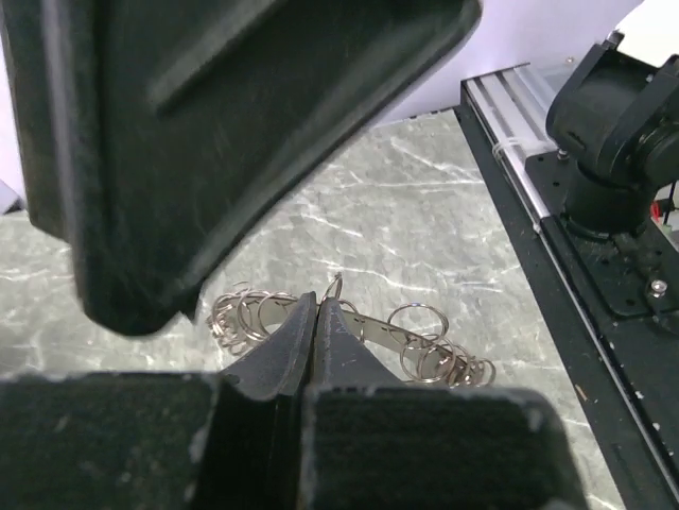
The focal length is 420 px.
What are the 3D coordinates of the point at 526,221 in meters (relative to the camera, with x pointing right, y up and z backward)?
(0.183, 0.035, -0.401)

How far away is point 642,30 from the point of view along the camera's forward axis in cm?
25.7

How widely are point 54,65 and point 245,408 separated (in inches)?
1.85

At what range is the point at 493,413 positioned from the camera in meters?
0.032

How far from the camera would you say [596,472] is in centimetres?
26.0

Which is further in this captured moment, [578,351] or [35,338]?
[35,338]

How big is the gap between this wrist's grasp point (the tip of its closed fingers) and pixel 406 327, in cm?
22.1

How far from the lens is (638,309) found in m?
0.309

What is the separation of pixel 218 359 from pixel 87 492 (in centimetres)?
37.0

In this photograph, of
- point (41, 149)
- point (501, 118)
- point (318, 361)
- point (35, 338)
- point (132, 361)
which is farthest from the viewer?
point (501, 118)

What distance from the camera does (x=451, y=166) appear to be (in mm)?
472

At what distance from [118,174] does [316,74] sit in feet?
0.114

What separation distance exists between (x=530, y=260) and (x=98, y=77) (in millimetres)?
382

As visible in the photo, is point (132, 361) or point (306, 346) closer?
point (306, 346)

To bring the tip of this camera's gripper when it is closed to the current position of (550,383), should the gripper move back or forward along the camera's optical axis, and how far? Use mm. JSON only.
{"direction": "forward", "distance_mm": 151}

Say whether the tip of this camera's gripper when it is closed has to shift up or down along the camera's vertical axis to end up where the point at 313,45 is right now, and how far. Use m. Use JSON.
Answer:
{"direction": "up", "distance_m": 0.052}

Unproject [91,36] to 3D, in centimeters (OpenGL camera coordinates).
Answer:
(-2.9, 2.6, -4.9)

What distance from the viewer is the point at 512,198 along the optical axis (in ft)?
1.391

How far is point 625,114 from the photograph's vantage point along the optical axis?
0.259 m

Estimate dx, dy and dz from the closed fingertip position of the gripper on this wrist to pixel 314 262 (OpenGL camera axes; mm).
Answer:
(-18, 12, -277)

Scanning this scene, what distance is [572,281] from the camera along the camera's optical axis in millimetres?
348

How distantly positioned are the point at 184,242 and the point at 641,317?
35.6 centimetres

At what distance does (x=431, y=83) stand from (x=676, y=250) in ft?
1.199

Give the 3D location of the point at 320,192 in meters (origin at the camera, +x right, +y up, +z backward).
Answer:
(-0.020, 0.077, -0.495)

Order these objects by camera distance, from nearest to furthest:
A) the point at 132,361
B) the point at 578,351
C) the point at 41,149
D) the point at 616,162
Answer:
1. the point at 41,149
2. the point at 616,162
3. the point at 578,351
4. the point at 132,361

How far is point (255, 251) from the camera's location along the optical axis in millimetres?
458

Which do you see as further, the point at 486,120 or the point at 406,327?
the point at 486,120
